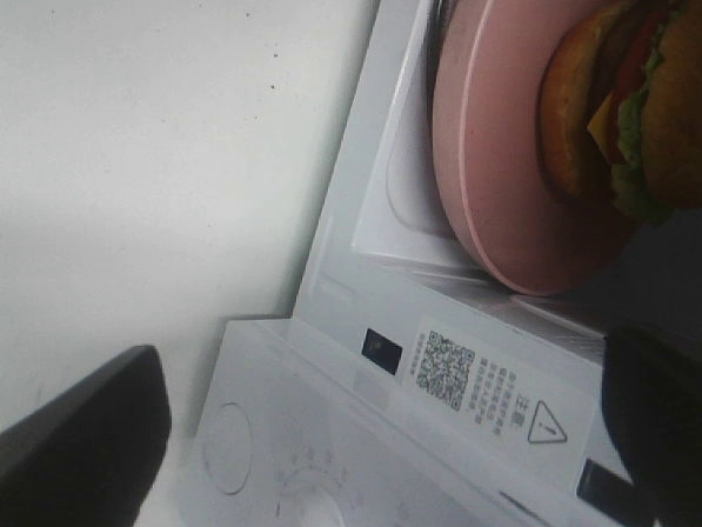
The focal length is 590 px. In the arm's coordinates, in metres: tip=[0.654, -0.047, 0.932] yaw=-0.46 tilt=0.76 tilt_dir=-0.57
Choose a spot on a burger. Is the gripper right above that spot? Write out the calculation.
Burger: pixel (647, 99)
Spot straight below the gripper: (84, 177)
Offset right in the image ≈ 0.207 m
Offset up in the image ≈ 0.019 m
Image right, in the arm's axes = (cos(yaw), sin(yaw)) = (cos(-0.46), sin(-0.46)) = (0.896, -0.444)
Image up, in the arm's axes = (-sin(yaw), cos(yaw)) = (0.444, 0.896)
Move = offset right × image right + offset up × image up = 0.207 × (0.896, -0.444) + 0.019 × (0.444, 0.896) = (0.194, -0.075) m
Target = tip + move = (0.654, -0.047) + (0.194, -0.075) = (0.848, -0.122) m
Distance to move = √(0.194² + (-0.075)²) = 0.208 m
Lined up (within 0.02 m)? 0.208 ≥ 0.02, so no
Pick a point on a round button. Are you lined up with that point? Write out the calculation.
Round button: pixel (226, 448)
Spot straight below the gripper: (84, 177)
Offset right in the image ≈ 0.017 m
Offset up in the image ≈ -0.108 m
Image right, in the arm's axes = (cos(yaw), sin(yaw)) = (cos(-0.46), sin(-0.46)) = (0.896, -0.444)
Image up, in the arm's axes = (-sin(yaw), cos(yaw)) = (0.444, 0.896)
Move = offset right × image right + offset up × image up = 0.017 × (0.896, -0.444) + (-0.108) × (0.444, 0.896) = (-0.033, -0.104) m
Target = tip + move = (0.654, -0.047) + (-0.033, -0.104) = (0.621, -0.151) m
Distance to move = √((-0.033)² + (-0.104)²) = 0.109 m
Lined up (within 0.02 m)? 0.109 ≥ 0.02, so no
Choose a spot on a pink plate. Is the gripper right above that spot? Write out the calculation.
Pink plate: pixel (539, 240)
Spot straight below the gripper: (84, 177)
Offset right in the image ≈ 0.211 m
Offset up in the image ≈ -0.070 m
Image right, in the arm's axes = (cos(yaw), sin(yaw)) = (cos(-0.46), sin(-0.46)) = (0.896, -0.444)
Image up, in the arm's axes = (-sin(yaw), cos(yaw)) = (0.444, 0.896)
Move = offset right × image right + offset up × image up = 0.211 × (0.896, -0.444) + (-0.070) × (0.444, 0.896) = (0.158, -0.156) m
Target = tip + move = (0.654, -0.047) + (0.158, -0.156) = (0.812, -0.203) m
Distance to move = √(0.158² + (-0.156)²) = 0.222 m
Lined up (within 0.02 m)? 0.222 ≥ 0.02, so no
